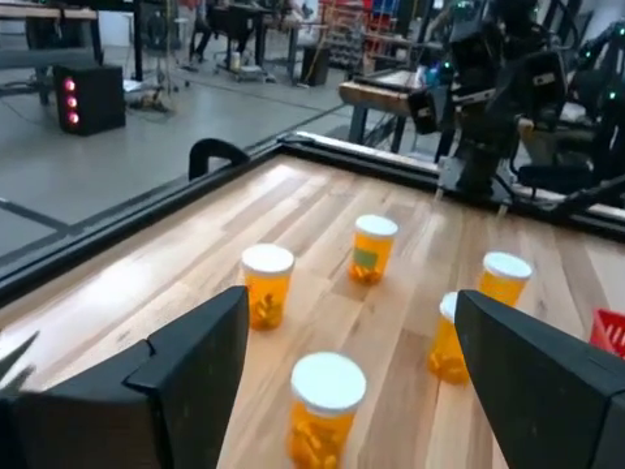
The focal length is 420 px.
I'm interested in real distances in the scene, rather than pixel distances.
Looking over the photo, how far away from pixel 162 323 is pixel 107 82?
11.382 ft

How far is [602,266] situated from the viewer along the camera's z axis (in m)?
0.576

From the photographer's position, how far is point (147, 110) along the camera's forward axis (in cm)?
399.5

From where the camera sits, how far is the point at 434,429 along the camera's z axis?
0.305 metres

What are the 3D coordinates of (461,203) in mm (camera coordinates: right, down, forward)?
(255, -52, 716)

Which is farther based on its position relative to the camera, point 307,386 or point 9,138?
point 9,138

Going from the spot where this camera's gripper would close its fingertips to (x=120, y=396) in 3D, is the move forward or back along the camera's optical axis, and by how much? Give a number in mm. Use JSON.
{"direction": "back", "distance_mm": 54}

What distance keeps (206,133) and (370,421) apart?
11.795ft

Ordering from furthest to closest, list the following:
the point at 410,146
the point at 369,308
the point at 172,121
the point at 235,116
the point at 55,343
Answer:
the point at 235,116 → the point at 172,121 → the point at 410,146 → the point at 369,308 → the point at 55,343

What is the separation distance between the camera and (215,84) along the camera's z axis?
526.4 centimetres

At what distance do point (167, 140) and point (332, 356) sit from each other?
3407 millimetres

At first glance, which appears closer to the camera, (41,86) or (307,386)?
(307,386)

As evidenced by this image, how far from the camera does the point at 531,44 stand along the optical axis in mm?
527

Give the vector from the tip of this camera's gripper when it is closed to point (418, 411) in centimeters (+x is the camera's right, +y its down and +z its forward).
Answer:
(6.9, 11.5, 20.9)

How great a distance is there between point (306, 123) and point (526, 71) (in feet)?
13.051

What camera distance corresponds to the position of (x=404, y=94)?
5.692 feet

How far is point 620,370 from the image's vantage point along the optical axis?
65 millimetres

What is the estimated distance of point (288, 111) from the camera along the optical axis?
471.0cm

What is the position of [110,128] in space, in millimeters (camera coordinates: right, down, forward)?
(-1619, -850, 3399)

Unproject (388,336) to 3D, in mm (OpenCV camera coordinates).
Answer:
(71, 95, 390)

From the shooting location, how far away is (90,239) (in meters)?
0.445

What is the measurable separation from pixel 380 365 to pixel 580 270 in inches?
14.61

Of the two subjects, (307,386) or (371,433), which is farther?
(371,433)

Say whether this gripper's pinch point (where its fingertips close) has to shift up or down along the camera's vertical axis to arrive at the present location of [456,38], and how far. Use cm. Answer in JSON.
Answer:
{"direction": "up", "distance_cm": 26.2}

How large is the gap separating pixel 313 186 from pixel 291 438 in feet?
1.554

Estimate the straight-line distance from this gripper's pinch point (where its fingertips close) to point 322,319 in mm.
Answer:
296

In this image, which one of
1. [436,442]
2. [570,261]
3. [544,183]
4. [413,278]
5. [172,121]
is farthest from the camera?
[172,121]
